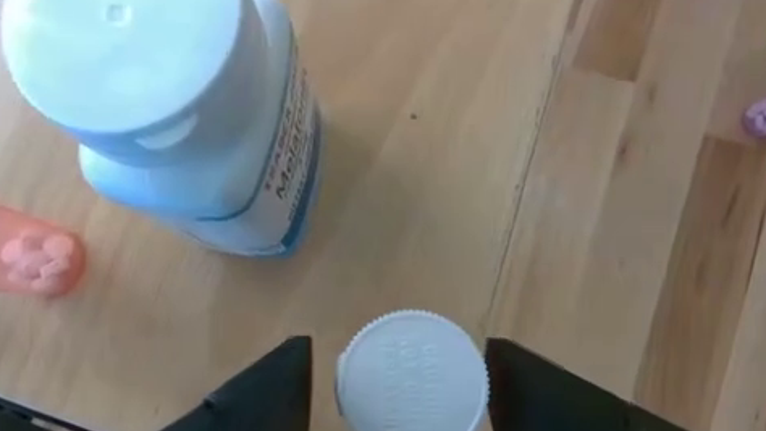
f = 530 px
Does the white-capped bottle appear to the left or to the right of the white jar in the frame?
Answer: Right.
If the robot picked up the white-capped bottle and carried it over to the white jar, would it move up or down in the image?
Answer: Up.
